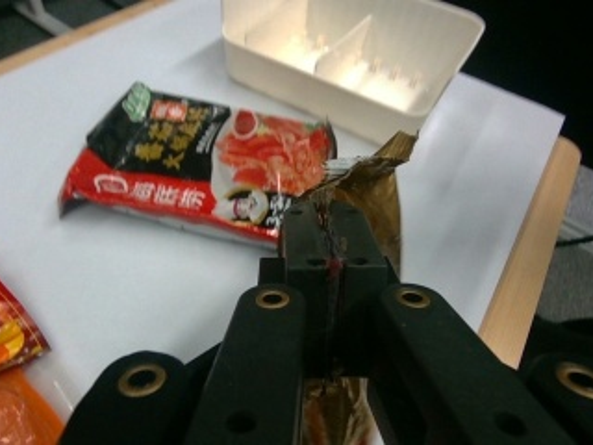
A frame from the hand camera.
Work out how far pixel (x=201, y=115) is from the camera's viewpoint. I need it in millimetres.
357
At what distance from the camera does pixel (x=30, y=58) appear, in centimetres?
42.6
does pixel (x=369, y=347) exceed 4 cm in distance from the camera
Yes.
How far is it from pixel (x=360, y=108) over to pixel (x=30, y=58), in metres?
0.363
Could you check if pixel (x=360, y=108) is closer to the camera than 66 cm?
Yes.
